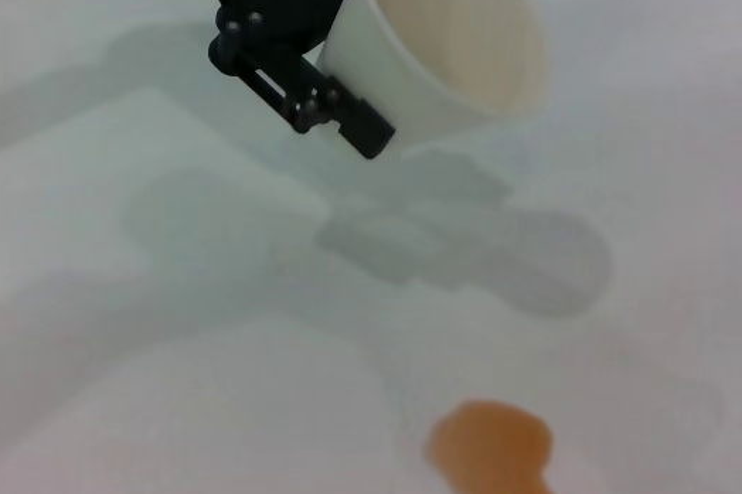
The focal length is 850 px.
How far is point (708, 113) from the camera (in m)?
0.476
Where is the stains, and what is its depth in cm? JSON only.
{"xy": [494, 446], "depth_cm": 33.1}
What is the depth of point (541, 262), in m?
0.403
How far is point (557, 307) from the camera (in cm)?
38.1
